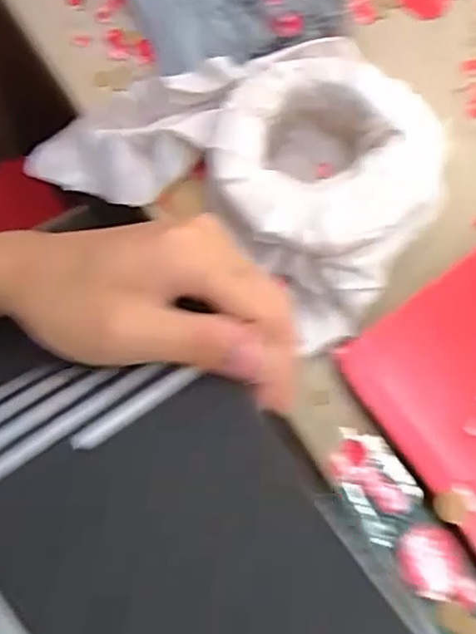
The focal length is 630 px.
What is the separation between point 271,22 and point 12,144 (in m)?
0.626

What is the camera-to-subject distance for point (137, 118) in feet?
1.239

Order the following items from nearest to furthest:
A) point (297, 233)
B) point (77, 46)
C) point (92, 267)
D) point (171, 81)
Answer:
point (92, 267) < point (297, 233) < point (171, 81) < point (77, 46)

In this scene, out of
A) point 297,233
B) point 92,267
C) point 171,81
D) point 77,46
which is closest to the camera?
point 92,267

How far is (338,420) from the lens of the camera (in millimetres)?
355

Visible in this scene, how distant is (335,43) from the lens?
0.353 m

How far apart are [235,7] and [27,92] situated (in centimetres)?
57.3

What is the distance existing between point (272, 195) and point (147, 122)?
11.2cm

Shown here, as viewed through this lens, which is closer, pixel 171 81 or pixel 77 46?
pixel 171 81

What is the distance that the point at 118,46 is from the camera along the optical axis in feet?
1.359

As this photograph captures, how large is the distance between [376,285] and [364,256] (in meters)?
0.019

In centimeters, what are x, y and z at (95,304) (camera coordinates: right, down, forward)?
(-5.2, -0.7, 23.8)

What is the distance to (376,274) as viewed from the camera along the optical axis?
32.9 cm

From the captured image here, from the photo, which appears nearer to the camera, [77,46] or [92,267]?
[92,267]

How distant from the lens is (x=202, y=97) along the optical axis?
35.4 centimetres

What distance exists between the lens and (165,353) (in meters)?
0.243

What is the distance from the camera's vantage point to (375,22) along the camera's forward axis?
1.309 feet

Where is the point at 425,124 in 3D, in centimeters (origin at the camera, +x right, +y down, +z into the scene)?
(10.2, -10.5, 32.1)

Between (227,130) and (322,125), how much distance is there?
0.061 metres

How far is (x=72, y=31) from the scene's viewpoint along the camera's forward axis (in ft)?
1.386

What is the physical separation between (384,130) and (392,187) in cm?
3.7

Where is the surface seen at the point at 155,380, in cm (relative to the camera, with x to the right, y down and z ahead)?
(-3.2, 2.2, 25.7)
